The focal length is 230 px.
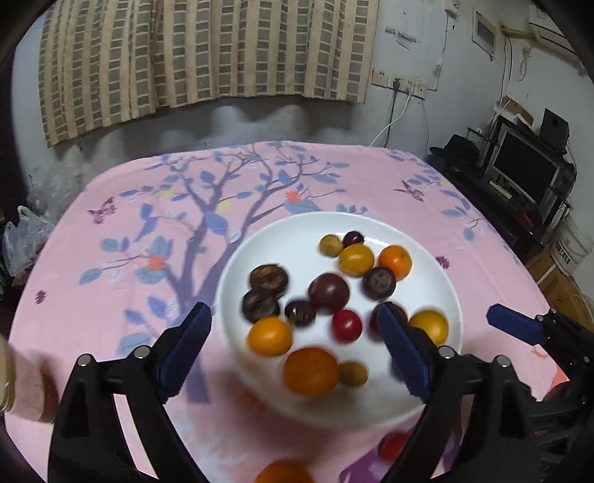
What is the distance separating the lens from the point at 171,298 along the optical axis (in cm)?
22.1

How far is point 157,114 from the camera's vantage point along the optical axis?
0.681 metres

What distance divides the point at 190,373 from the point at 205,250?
15.2 cm

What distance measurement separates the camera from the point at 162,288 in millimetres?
228

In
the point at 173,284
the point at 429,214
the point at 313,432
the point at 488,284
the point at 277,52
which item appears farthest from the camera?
the point at 277,52

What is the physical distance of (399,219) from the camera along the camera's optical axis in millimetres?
355

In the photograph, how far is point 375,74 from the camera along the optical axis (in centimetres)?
76.2

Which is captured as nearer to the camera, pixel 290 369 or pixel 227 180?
pixel 290 369

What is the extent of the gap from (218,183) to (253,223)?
0.399 ft

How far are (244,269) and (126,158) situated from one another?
0.945 meters

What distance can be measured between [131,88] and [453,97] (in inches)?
58.96

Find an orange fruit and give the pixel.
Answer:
[284, 473]

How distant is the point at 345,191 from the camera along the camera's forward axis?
39.6 centimetres

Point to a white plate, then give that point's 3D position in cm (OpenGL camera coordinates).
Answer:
[282,238], at (-1.4, 0.8, -27.5)

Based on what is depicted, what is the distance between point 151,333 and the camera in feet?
0.617

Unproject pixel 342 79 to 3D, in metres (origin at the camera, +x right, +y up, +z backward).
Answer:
(0.180, 0.617, -0.678)

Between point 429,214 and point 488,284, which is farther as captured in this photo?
point 429,214

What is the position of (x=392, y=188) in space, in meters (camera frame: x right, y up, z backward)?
(0.199, 0.113, -0.424)

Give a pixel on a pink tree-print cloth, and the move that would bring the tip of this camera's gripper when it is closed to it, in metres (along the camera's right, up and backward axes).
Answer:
[123,223], offset (-0.272, 0.069, -0.158)

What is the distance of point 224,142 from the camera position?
0.860 metres
